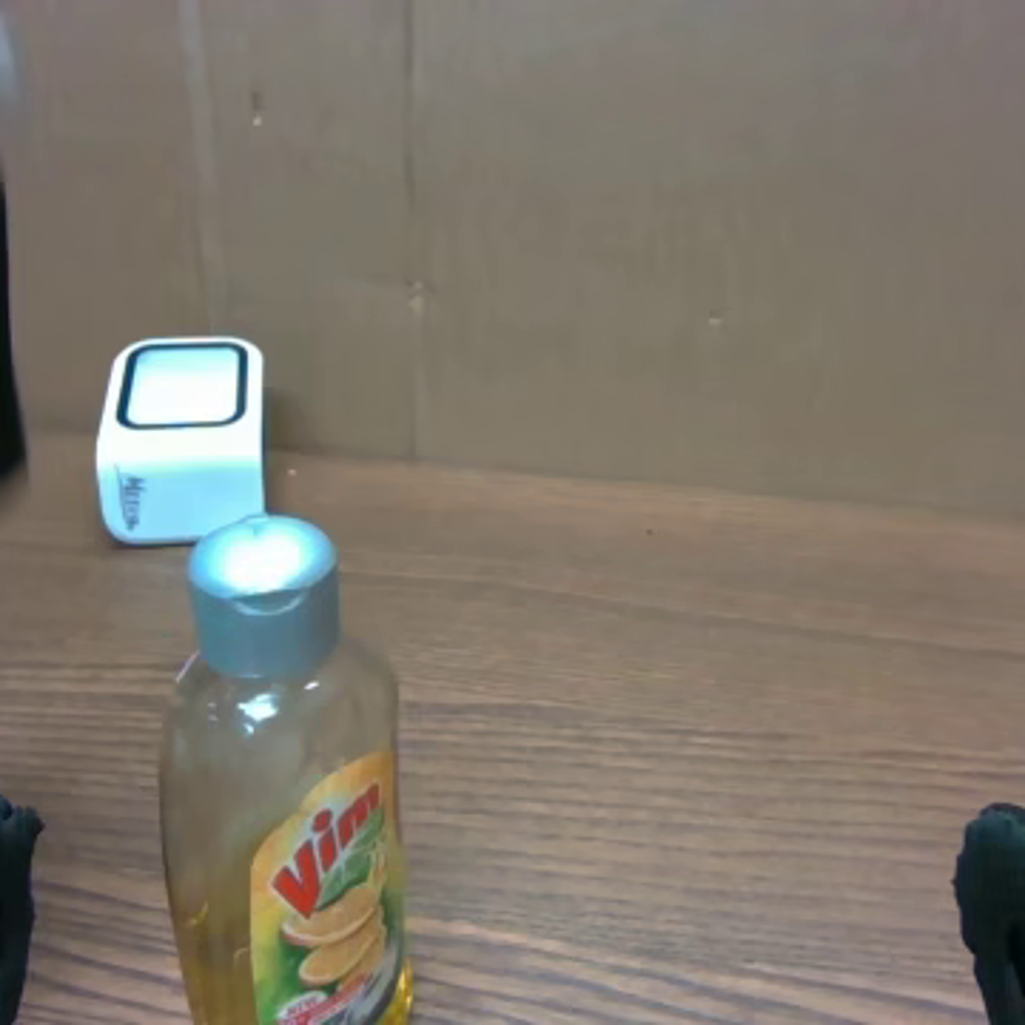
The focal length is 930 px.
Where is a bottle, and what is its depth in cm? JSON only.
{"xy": [277, 750], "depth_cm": 19.7}
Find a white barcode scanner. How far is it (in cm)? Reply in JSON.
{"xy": [180, 411], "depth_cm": 53.2}
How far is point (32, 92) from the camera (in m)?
0.592
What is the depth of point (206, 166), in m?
0.593
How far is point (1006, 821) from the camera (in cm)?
8.7
